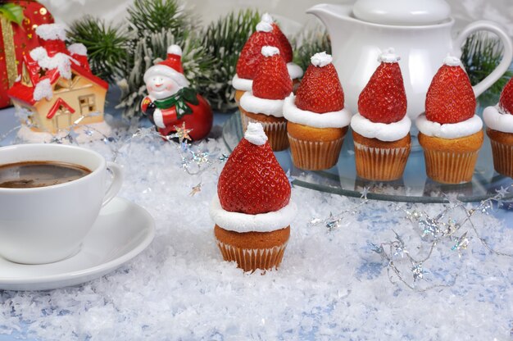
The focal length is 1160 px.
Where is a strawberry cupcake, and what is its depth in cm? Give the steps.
Location: (252, 206)
Edges: (252, 124), (252, 270)
Span in the image = 270 - 124 = 146 px
True span ≈ 8.8 cm
Distance from the camera = focal length * true span / span in the image = 1160 * 8.8 / 146 = 69.9 cm
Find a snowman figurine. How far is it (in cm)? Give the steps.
Location: (174, 98)
Edges: (156, 64), (195, 139)
Span in the image = sqrt((195 - 156)^2 + (139 - 64)^2) = 85 px
True span ≈ 6.7 cm
Distance from the camera = focal length * true span / span in the image = 1160 * 6.7 / 85 = 91.4 cm
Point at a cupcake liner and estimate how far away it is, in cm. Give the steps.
Location: (252, 256)
Edges: (221, 253), (282, 258)
Span in the image = sqrt((282 - 221)^2 + (258 - 253)^2) = 61 px
True span ≈ 3.7 cm
Distance from the camera = focal length * true span / span in the image = 1160 * 3.7 / 61 = 70.4 cm
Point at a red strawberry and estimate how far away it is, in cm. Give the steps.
Location: (252, 180)
Edges: (239, 143), (264, 212)
Span in the image = sqrt((264 - 239)^2 + (212 - 143)^2) = 73 px
True span ≈ 4.5 cm
Distance from the camera = focal length * true span / span in the image = 1160 * 4.5 / 73 = 71.5 cm
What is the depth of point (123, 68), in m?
0.997
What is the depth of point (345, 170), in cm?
86.1
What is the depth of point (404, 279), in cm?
71.0
